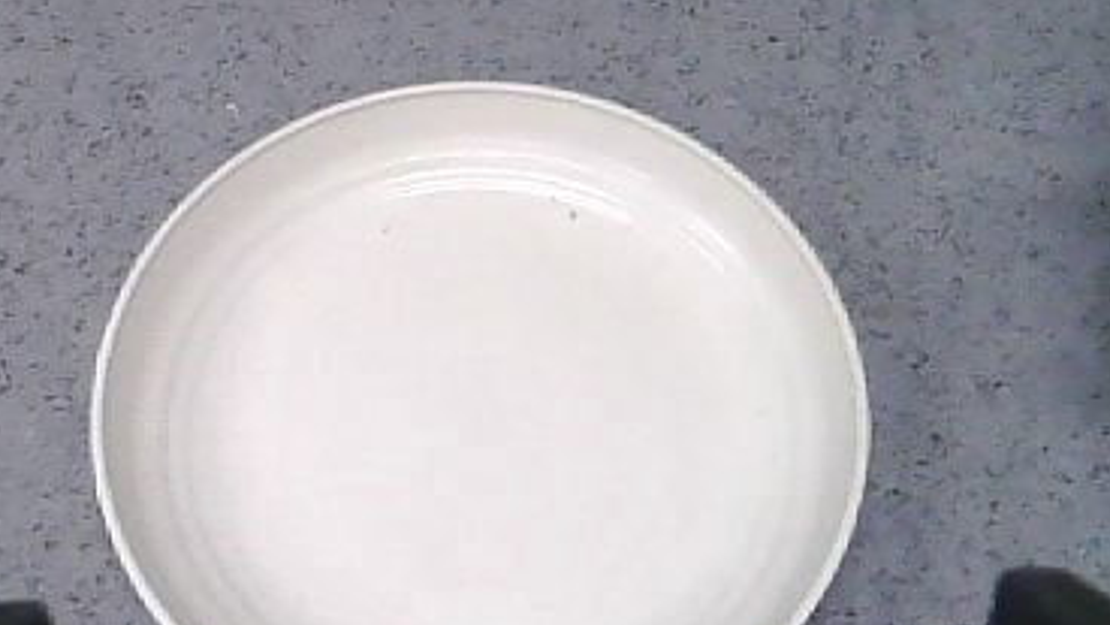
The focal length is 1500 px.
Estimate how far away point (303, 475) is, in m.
0.387
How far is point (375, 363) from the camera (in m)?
0.404
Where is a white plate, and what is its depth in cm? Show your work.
Pixel: (484, 418)
Edges: (95, 430), (867, 430)
Size in pixels = 867 − 95 = 772 px
True size ≈ 19.2 cm
Distance from the camera = focal length × true size ÷ size in pixels = 1500 × 19.2 ÷ 772 = 37.3 cm
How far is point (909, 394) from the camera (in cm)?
41.8
